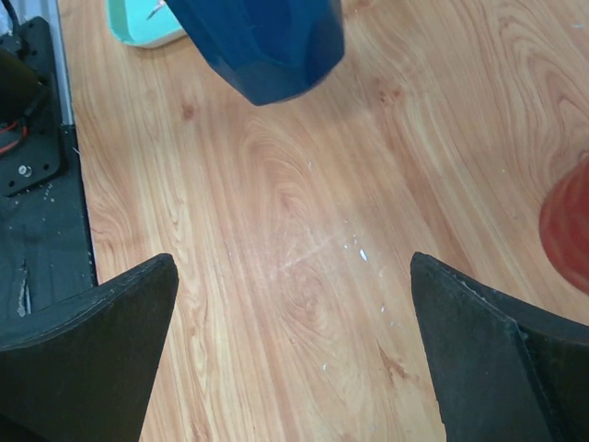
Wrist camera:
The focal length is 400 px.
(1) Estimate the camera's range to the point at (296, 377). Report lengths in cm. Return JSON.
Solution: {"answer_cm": 26}
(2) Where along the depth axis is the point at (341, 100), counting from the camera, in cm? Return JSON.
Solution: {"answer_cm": 31}
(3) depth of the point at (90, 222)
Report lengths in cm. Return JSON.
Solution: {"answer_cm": 34}
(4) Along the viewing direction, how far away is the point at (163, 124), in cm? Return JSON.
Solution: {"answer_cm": 35}
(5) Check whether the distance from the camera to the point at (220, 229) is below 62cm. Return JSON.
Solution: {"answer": true}
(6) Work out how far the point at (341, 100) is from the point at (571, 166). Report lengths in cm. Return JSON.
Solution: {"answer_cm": 16}
